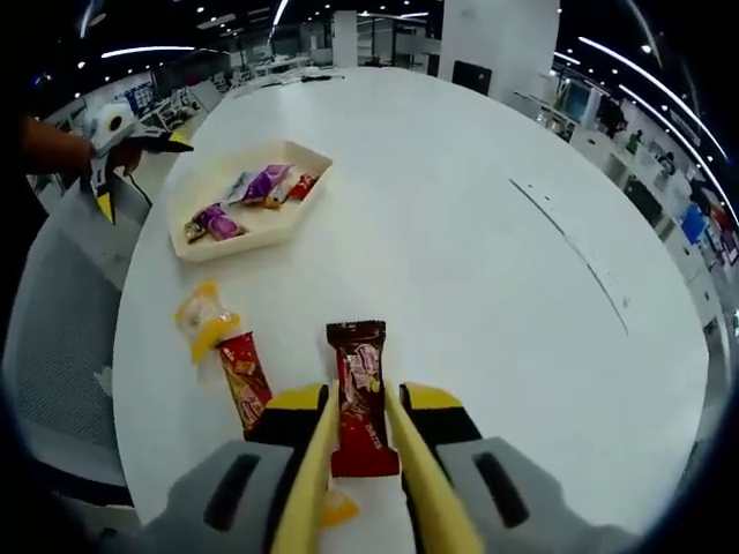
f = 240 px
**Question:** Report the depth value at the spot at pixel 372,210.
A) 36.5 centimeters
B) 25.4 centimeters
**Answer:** B

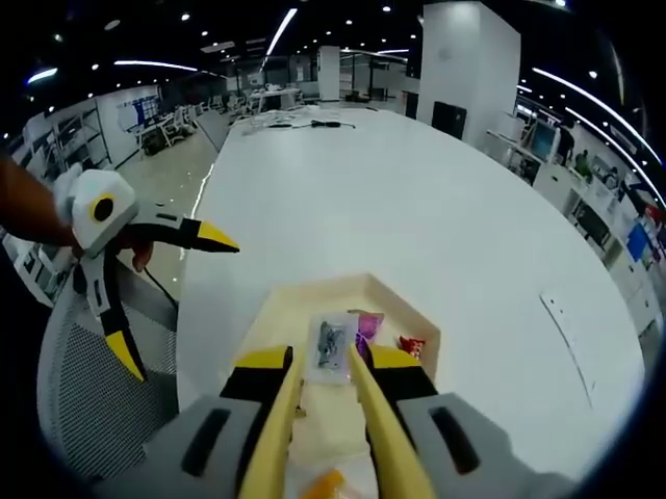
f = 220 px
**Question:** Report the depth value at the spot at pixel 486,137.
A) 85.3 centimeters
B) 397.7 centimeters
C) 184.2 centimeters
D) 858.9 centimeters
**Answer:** C

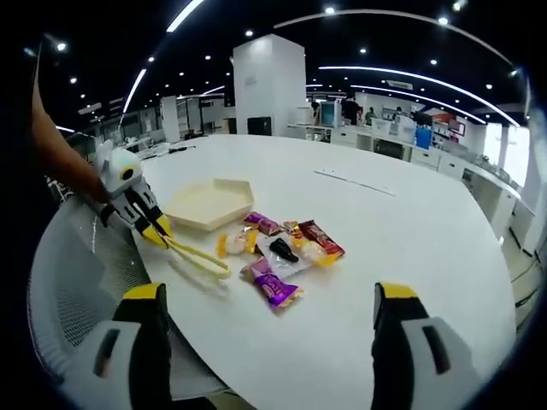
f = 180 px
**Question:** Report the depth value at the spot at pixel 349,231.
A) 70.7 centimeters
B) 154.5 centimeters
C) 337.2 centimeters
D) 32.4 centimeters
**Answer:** D

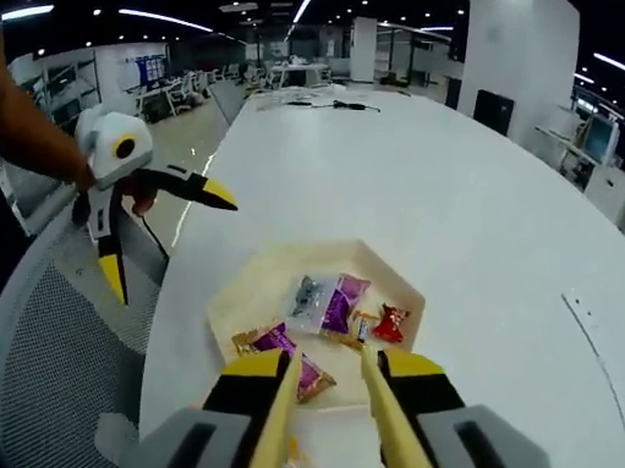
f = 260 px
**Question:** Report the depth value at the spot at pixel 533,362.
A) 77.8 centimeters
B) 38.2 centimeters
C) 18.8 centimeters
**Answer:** C

